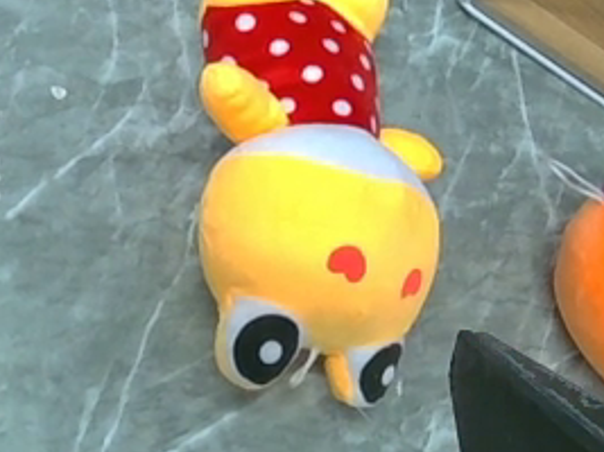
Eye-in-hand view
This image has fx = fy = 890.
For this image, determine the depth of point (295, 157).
34.8 centimeters
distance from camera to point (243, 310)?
34.7 centimeters
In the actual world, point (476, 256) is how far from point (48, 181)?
22.0 centimeters
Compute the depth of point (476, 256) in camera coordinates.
46.8 centimeters
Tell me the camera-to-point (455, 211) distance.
47.2 centimeters
